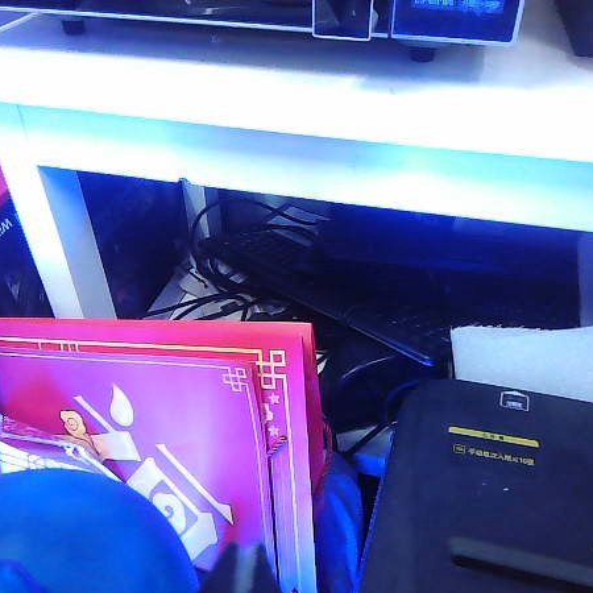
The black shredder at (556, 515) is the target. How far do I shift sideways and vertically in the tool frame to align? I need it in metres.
The gripper should go 0.187m to the right and 0.265m down.

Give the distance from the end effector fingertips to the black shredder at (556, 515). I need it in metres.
Close to 0.399m.

